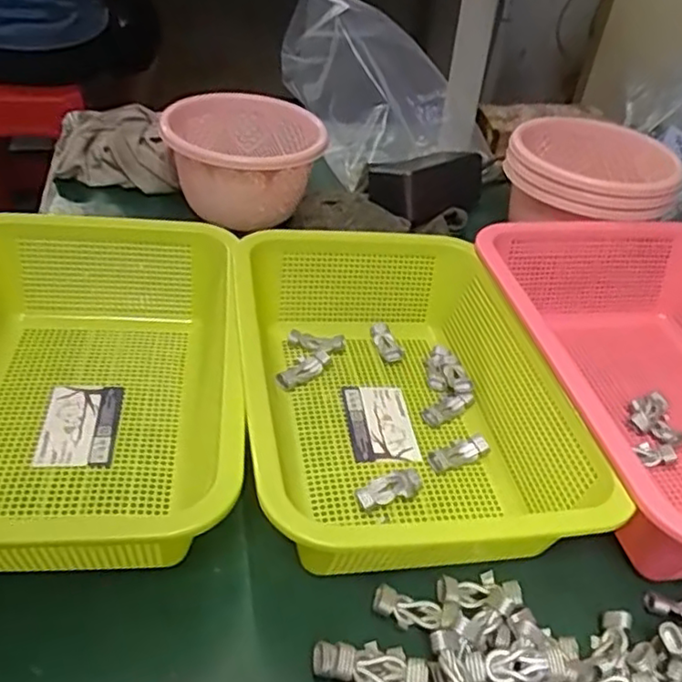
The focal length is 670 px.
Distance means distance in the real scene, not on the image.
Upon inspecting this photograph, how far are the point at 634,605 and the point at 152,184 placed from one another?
52.6 cm

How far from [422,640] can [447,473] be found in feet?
0.36

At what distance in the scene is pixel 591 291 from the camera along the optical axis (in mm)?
560

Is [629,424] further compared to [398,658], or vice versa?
[629,424]

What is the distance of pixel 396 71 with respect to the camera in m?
0.77

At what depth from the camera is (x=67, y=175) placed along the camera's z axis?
63.8 centimetres

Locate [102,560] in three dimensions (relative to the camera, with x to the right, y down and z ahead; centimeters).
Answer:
(-12.0, 11.1, 33.7)

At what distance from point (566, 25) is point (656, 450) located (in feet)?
8.13

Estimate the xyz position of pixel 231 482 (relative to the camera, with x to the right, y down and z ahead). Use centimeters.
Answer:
(-5.2, 6.7, 31.3)

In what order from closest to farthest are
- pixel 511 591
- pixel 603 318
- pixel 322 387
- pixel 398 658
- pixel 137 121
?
pixel 398 658 < pixel 511 591 < pixel 322 387 < pixel 603 318 < pixel 137 121

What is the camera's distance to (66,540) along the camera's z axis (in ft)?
0.92

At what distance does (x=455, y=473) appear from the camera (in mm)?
424

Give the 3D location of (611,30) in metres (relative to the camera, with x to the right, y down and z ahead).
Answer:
(0.878, -1.009, 2.166)

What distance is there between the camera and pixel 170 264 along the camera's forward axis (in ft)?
1.59

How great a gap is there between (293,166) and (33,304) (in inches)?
9.30

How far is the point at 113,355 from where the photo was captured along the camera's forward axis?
0.47m

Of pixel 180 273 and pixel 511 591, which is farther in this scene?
pixel 180 273

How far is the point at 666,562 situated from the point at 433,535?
150 millimetres

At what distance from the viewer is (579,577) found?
375 mm

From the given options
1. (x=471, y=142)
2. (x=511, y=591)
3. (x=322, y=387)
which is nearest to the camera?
(x=511, y=591)

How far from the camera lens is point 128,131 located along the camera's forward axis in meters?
0.65

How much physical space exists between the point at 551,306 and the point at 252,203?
280 mm
